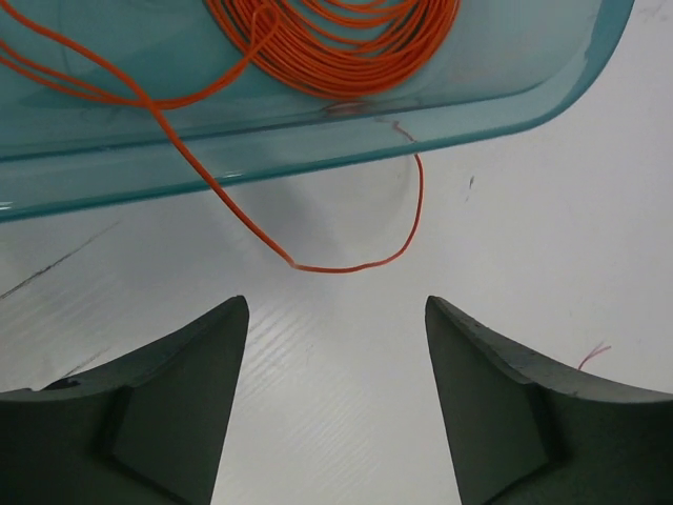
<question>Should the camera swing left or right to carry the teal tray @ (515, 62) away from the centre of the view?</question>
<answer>left</answer>
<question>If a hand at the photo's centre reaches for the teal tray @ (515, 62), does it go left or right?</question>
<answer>right</answer>
